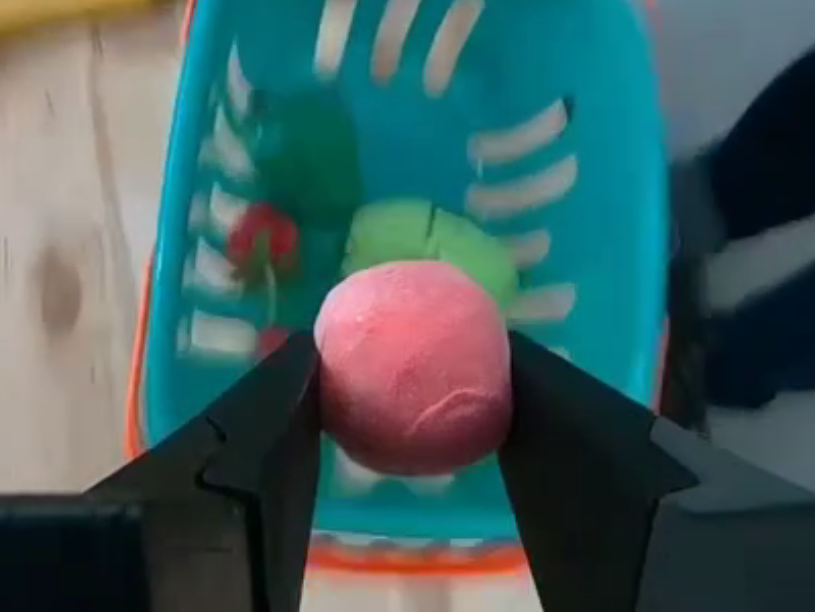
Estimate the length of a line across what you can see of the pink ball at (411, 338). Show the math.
Real size ≈ 3.2 cm
Opposite edges: (404, 261), (424, 475)
Apparent size = √((424 - 404)² + (475 - 261)²) = 215 px
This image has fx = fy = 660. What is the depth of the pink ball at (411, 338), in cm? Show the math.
Distance from the camera = focal length · real size / apparent size = 660 · 3.2 / 215 = 9.8 cm
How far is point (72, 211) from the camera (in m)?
0.29
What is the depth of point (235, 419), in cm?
7.3
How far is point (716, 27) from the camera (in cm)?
146.6
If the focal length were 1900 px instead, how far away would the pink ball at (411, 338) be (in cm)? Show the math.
Distance from the camera = focal length · real size / apparent size = 1900 · 3.2 / 215 = 28.3 cm
